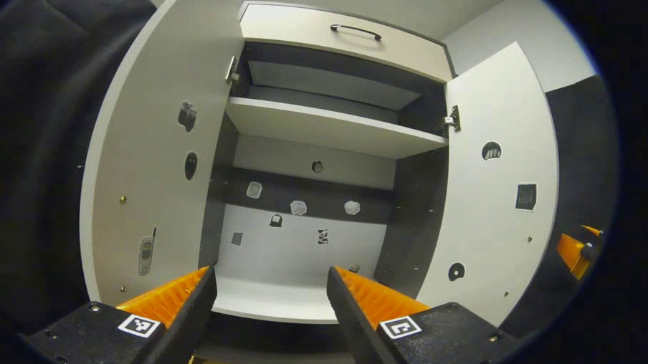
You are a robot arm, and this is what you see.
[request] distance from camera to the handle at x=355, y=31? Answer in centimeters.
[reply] Roughly 39.7 centimeters from the viewpoint.
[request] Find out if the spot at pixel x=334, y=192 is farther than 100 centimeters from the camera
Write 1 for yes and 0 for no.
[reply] 0
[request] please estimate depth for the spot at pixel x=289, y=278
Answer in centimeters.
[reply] 58.7 centimeters, roughly.
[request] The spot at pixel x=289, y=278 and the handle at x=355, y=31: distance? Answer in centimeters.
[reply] My estimate is 72.1 centimeters.
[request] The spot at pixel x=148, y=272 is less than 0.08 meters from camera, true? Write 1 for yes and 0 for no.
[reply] 0
